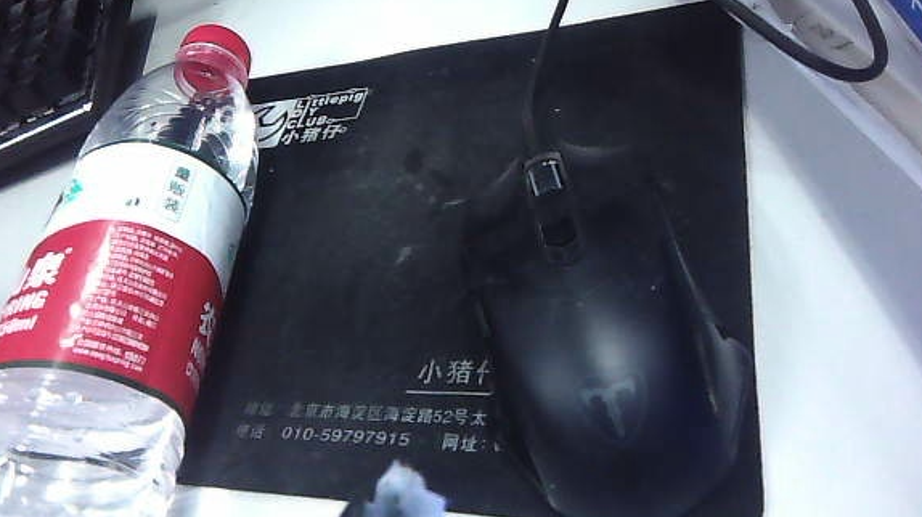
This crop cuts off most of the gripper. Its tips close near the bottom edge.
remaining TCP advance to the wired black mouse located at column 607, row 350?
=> 6.8 cm.
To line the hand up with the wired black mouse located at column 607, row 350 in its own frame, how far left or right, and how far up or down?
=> Right by 4.6 cm, then down by 3.3 cm.
